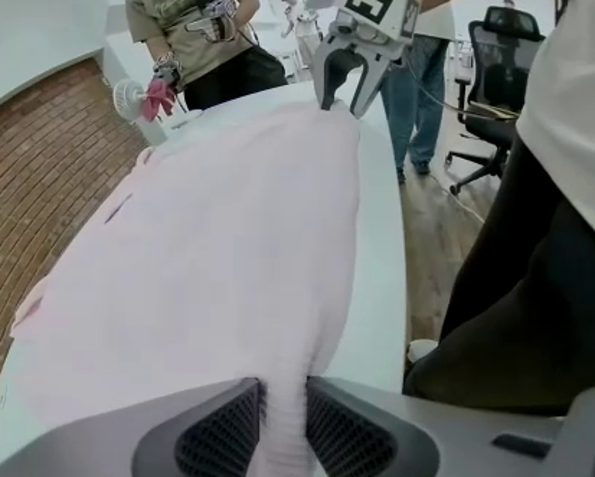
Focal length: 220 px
Comparing point (440,154) with point (110,313), the nearer to the camera is point (110,313).
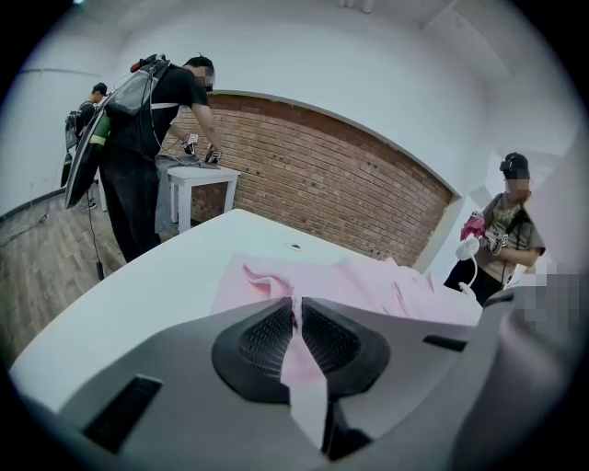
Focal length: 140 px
Comparing the smaller desk seen at (199,179) with the brick wall seen at (350,175), the nearer to the camera is the smaller desk.
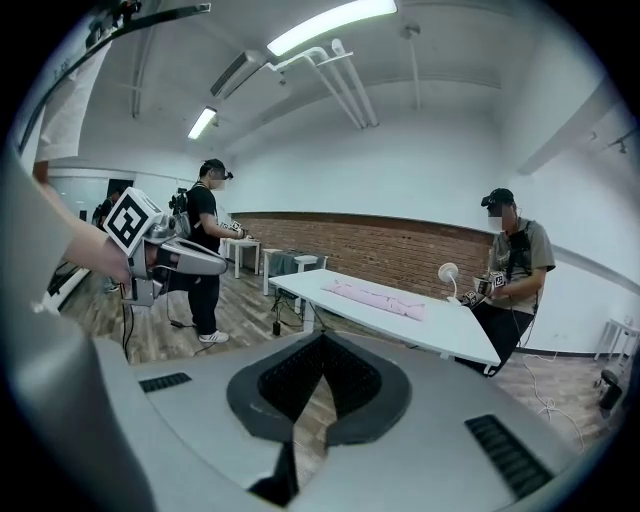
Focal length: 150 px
Comparing the small fan seen at (449,273) with point (302,233), the nearer to the camera is the small fan seen at (449,273).
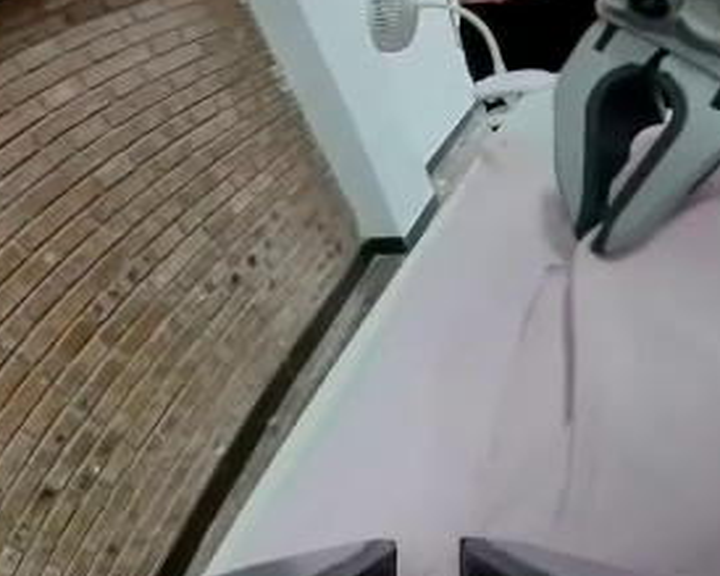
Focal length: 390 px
Comparing point (151,461) with point (390,222), the nearer to the camera is point (151,461).
